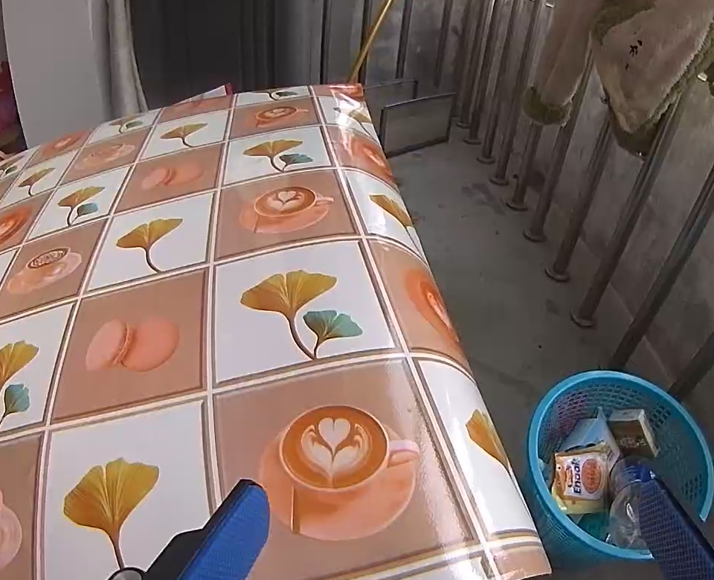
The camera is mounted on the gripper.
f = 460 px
est. distance the blue basket at x=550, y=421 to the small box at x=632, y=433 ... 11.9 cm.
closer: the point at x=92, y=508 or the small box at x=632, y=433 ... The point at x=92, y=508.
measured depth of the blue basket at x=550, y=421 ... 50.2 cm.
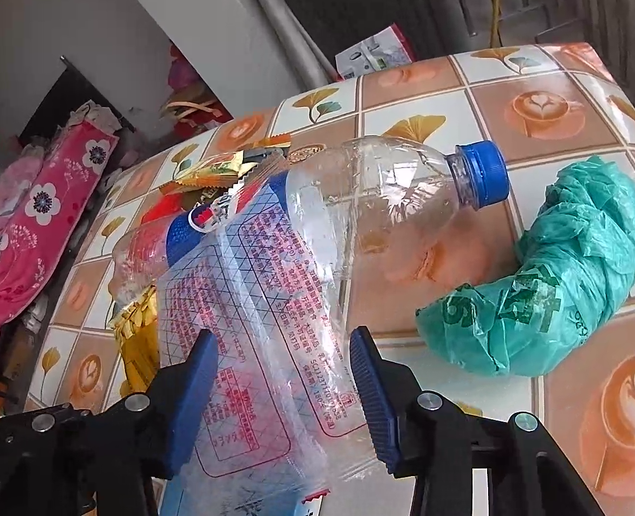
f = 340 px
est. distance the point at x=363, y=127 to the point at x=241, y=431 ... 23.0 cm.
closer: the point at x=213, y=222 or the point at x=356, y=70 ... The point at x=213, y=222.
measured depth of the point at x=28, y=127 ... 203.9 cm.
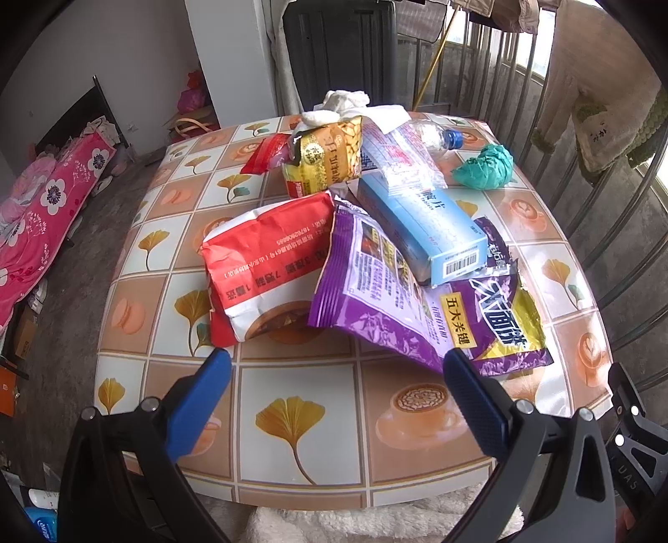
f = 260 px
est. distance the table at x=292, y=401 to the point at x=145, y=147 ... 232.2 cm.
closer: the table at x=292, y=401 or the point at x=364, y=278 ... The point at x=364, y=278.
measured depth of the point at x=408, y=104 ... 133.2 cm.
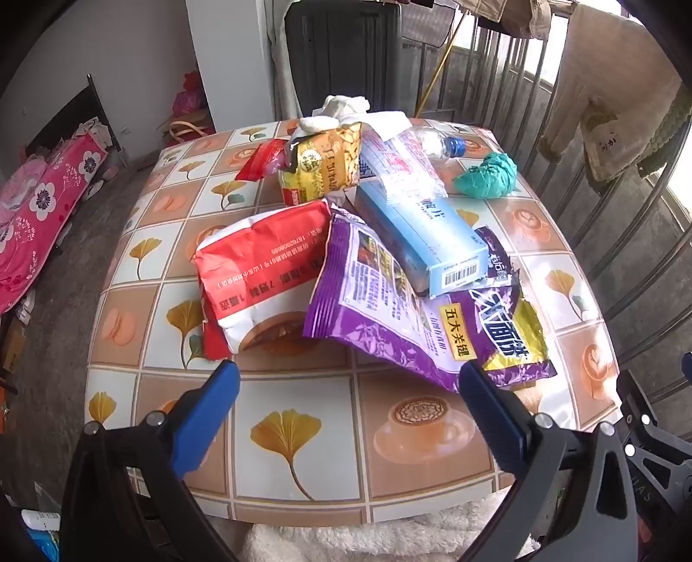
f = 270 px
est. distance the red bag at x=260, y=268 to the point at x=165, y=229 ... 20.0 cm.
closer: the tiled-pattern table at x=303, y=454 or the light blue box at x=424, y=234 ... The tiled-pattern table.
measured depth of the point at x=331, y=359 ... 19.1 cm.
